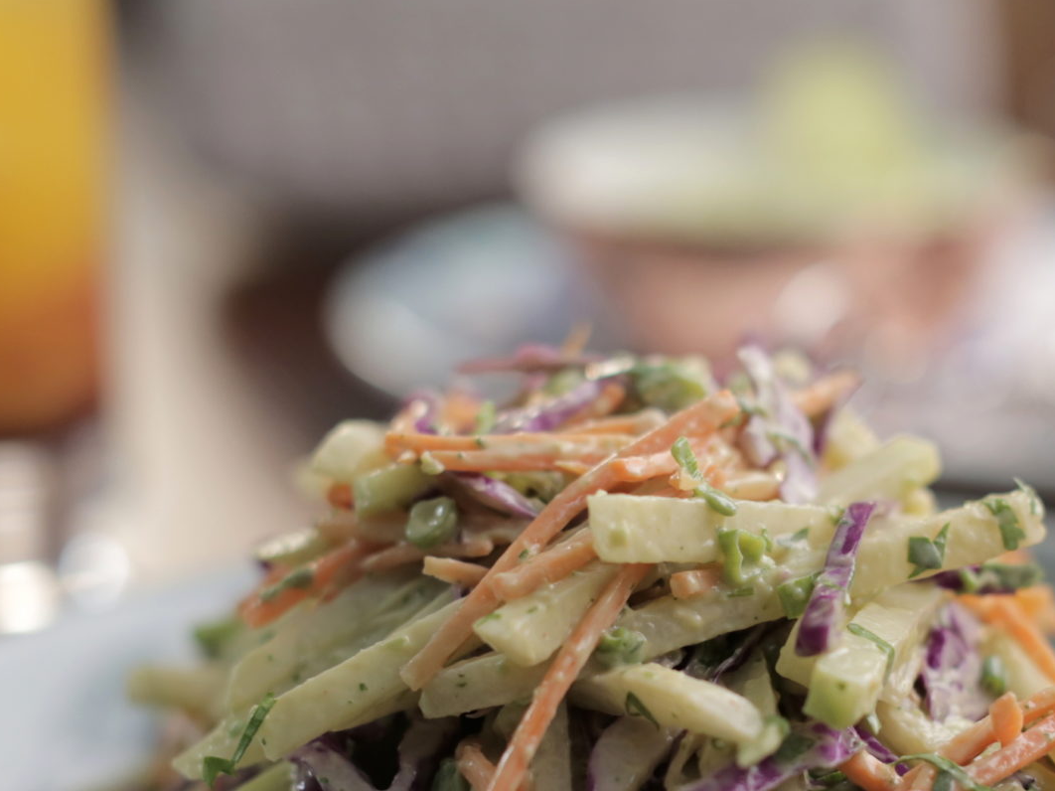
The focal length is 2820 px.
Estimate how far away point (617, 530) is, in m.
0.323
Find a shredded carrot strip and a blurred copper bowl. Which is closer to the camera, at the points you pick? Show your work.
Shredded carrot strip: pixel (916, 789), depth ≈ 32.5 cm
Blurred copper bowl: pixel (770, 239), depth ≈ 67.4 cm
Comparison: 32.5 < 67.4
Closer: shredded carrot strip
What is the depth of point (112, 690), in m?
0.428
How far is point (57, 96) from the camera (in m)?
0.554
